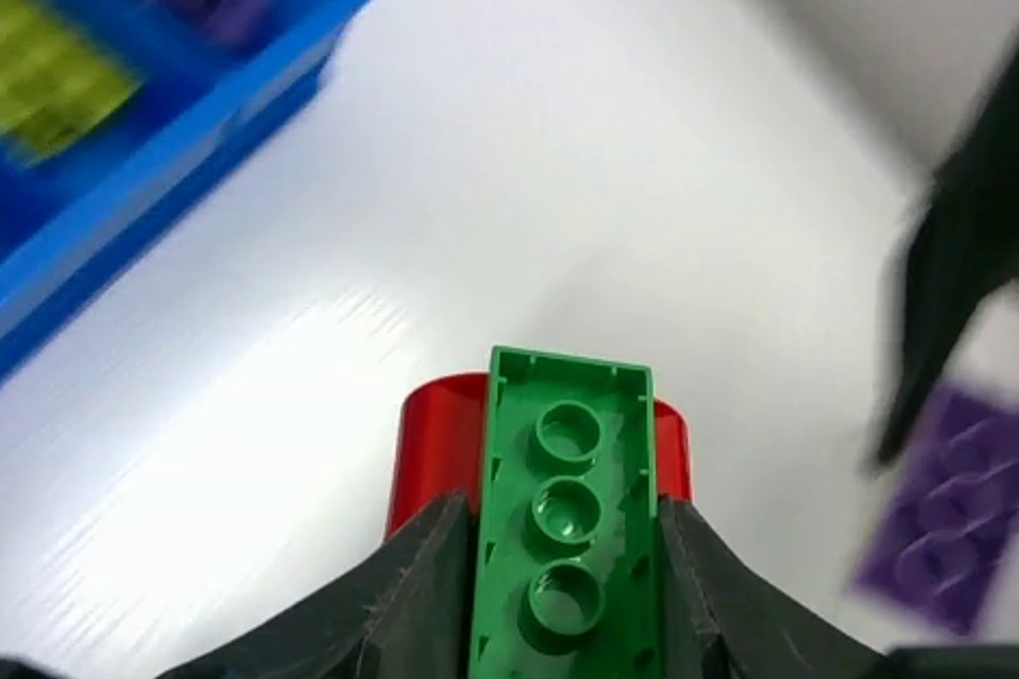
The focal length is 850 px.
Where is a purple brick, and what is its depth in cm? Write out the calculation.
Pixel: (970, 507)
Edge pixels: (903, 479), (1017, 528)
Size in pixels = √((1017 - 903)² + (528 - 479)²) = 124 px
Real size ≈ 2.8 cm
Distance from the camera = focal length × real size / size in pixels = 850 × 2.8 / 124 = 19.2 cm
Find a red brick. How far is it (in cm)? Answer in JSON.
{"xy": [429, 459], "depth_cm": 16.3}
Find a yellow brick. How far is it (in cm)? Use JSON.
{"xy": [27, 59], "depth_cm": 34.3}
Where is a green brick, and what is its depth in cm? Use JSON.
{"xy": [563, 535], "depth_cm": 14.5}
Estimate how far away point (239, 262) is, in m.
0.377
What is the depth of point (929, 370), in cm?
23.0
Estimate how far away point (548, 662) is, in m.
0.133
